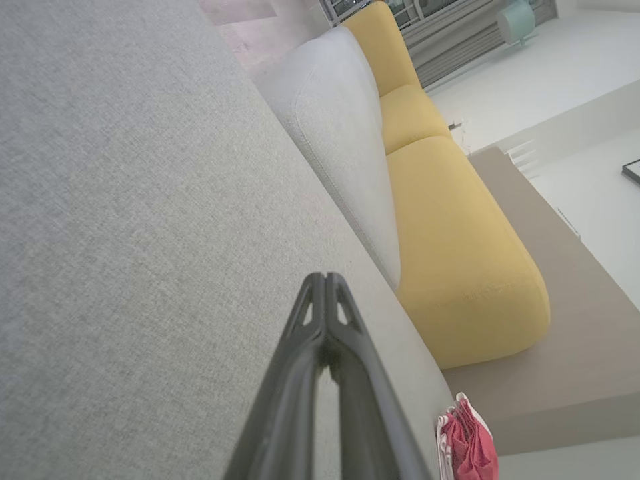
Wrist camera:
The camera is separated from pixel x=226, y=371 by 0.2 m.
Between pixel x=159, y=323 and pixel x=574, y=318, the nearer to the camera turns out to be pixel x=159, y=323.
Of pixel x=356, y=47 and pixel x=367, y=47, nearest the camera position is pixel x=356, y=47.
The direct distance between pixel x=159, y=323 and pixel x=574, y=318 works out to 1.1 m.
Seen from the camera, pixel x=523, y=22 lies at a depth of 2.8 m.
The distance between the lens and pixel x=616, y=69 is 1.8 m.
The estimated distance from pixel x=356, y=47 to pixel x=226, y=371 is 2.5 m.
